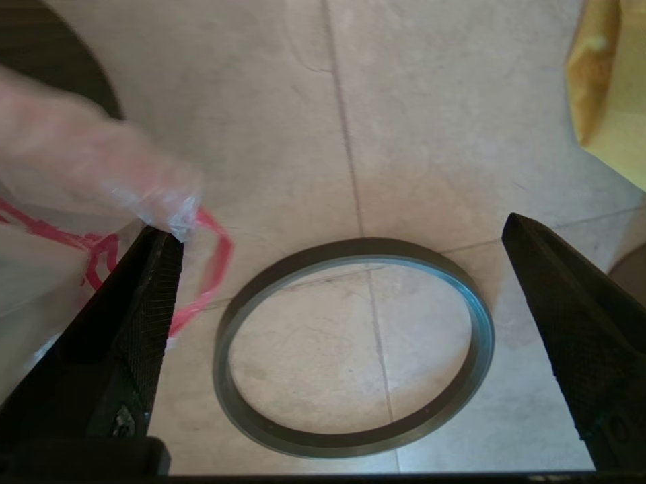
Identify the one closer to the camera: pixel 321,144 or pixel 398,269.
pixel 321,144
ok so pixel 560,226 and pixel 407,111, which one is further away from the camera in this shot
pixel 560,226
Kindly provide the distance between pixel 407,111 and pixel 256,352.
23 centimetres
How far does pixel 317,157 lie from the point of view of this shot?
29 centimetres
